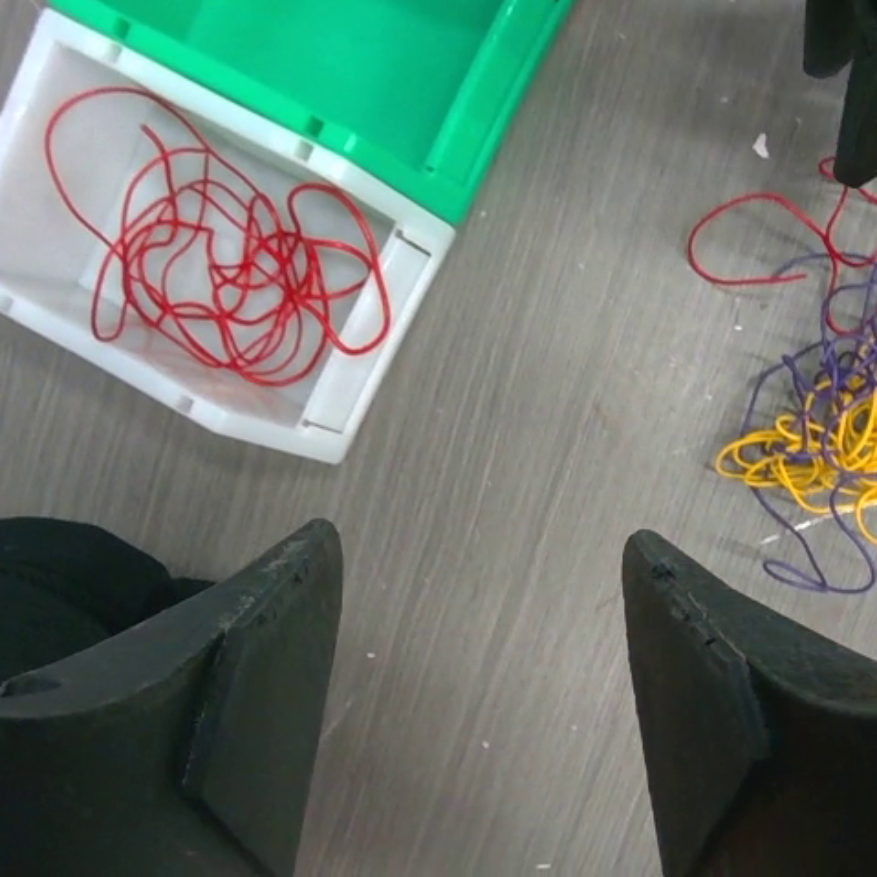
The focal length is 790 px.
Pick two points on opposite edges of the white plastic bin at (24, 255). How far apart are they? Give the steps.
Actual size ~ 11.8 cm
Edges: (120, 378), (254, 115)
Size in the image = sqrt((254 - 120)**2 + (378 - 115)**2) = 295 px
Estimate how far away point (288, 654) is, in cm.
11.0
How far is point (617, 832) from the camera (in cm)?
39.5
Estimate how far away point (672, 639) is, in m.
0.106
